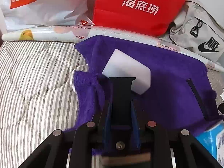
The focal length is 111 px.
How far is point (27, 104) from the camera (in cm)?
14.1
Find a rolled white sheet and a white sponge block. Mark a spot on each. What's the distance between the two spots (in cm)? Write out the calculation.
Rolled white sheet: at (93, 32), depth: about 21.6 cm
White sponge block: at (127, 70), depth: about 18.2 cm
Offset in the image plane: about 10.6 cm
Depth offset = 21.6 - 18.2 = 3.4 cm
Total distance = sqrt(offset in the image plane^2 + depth offset^2) = sqrt(10.6^2 + 3.4^2) = 11.1 cm
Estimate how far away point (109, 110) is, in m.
0.103
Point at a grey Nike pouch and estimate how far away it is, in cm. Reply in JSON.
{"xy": [199, 34], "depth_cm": 28.2}
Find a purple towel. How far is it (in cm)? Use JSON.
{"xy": [167, 75], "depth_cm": 25.8}
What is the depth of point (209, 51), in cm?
31.5
